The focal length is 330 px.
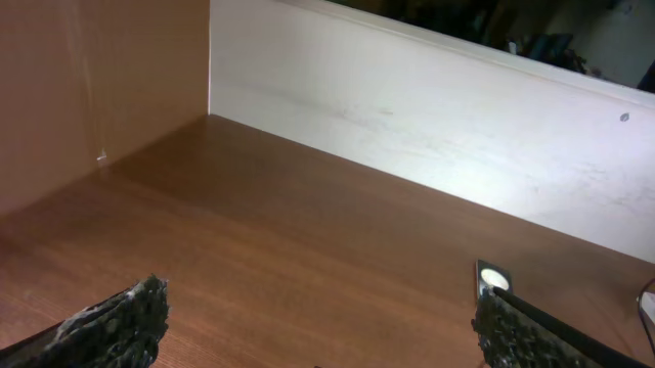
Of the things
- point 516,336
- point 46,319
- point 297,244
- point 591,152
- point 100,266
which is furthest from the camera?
point 591,152

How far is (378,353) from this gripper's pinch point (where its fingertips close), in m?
0.44

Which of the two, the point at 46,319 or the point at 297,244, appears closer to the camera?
the point at 46,319

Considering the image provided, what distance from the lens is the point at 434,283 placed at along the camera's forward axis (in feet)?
2.06

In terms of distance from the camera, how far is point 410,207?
2.776ft

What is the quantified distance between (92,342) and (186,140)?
2.823 ft

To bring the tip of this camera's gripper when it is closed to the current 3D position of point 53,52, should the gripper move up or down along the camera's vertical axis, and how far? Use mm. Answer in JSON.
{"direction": "up", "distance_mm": 241}

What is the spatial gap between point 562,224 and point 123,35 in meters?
1.15

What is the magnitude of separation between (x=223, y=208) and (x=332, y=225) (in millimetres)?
224

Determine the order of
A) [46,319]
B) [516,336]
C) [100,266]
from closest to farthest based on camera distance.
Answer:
[516,336], [46,319], [100,266]

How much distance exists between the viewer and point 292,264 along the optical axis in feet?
1.91

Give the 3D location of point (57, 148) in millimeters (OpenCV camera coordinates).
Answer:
(-469, -62, 570)

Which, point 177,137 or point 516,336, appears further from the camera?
point 177,137

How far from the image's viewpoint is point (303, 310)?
50.8 cm

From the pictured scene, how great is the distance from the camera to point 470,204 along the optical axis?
0.93 metres

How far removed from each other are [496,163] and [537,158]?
0.320 feet

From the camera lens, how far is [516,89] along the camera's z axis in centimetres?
79.8

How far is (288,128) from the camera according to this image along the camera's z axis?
3.240 feet

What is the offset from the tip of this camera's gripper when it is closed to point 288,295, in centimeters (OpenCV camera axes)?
(-6.2, 14.2, 43.0)

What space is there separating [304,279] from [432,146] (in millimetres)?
545

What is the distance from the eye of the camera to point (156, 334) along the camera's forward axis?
0.293ft

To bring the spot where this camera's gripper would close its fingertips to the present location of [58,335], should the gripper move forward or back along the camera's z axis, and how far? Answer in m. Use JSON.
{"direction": "back", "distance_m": 0.032}

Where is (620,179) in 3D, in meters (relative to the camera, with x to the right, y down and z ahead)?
(0.737, -0.013, 0.828)

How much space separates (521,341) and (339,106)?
2.887 feet

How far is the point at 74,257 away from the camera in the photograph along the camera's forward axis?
48.8 cm

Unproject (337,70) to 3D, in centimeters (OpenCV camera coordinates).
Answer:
(2.4, -30.4, 87.9)

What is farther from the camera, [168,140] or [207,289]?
[168,140]
